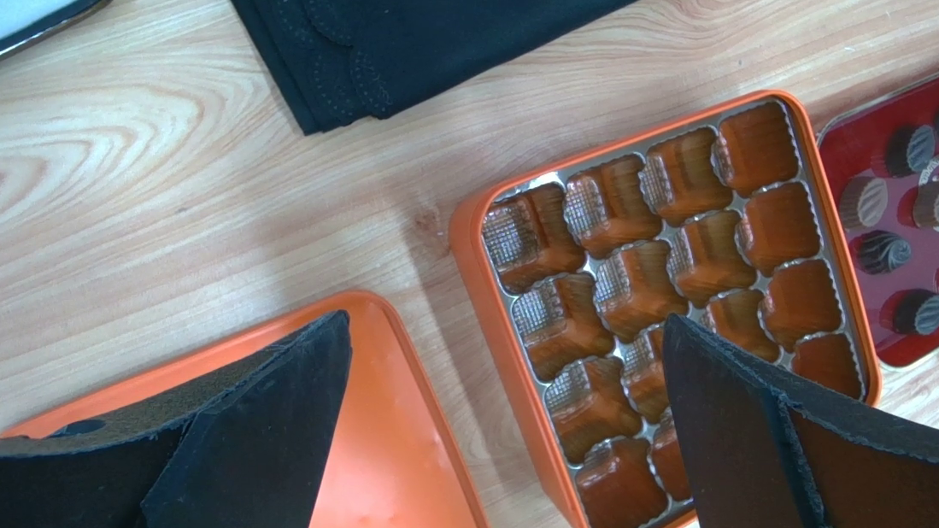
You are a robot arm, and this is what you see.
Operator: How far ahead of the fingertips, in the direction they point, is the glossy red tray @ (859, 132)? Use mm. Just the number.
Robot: 212
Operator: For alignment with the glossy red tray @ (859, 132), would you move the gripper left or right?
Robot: right
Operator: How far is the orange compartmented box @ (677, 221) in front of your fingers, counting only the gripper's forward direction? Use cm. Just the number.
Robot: 12.4
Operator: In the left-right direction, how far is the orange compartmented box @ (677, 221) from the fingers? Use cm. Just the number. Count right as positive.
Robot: +8.9
